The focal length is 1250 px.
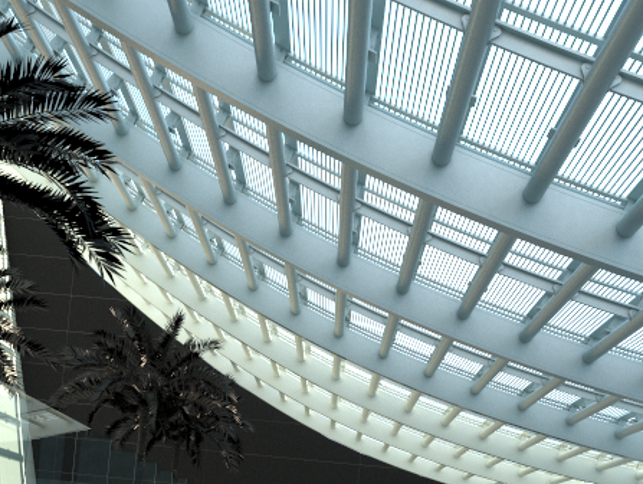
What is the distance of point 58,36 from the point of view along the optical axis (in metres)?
18.1

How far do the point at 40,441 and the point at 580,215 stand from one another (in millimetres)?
7284

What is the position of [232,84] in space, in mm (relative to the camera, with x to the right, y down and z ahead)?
(-891, -1508, 13047)

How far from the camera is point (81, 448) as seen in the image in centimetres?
1825

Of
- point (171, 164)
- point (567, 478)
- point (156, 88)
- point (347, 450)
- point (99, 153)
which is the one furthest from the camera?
point (347, 450)

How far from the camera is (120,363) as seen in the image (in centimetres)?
3042

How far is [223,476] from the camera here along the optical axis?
42586mm

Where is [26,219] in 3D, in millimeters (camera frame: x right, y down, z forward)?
(-10323, -789, 44788)

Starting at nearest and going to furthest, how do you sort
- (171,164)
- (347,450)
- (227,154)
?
(227,154), (171,164), (347,450)

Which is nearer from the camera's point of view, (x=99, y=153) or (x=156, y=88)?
(x=99, y=153)

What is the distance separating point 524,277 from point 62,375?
30.2m

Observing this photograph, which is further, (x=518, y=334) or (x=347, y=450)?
(x=347, y=450)

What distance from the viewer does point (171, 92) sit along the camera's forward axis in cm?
1704

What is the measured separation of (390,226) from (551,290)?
211cm

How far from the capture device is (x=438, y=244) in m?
15.9

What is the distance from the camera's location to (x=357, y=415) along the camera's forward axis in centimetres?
3649

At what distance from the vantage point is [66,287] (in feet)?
145

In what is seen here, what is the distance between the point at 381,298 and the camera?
18.7 meters

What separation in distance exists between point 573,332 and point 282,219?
14.9ft

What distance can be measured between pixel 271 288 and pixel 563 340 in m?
7.84

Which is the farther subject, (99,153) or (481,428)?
(481,428)

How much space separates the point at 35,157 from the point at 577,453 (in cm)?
1787

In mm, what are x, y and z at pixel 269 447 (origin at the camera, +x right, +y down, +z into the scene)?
(-1745, 6913, 42816)
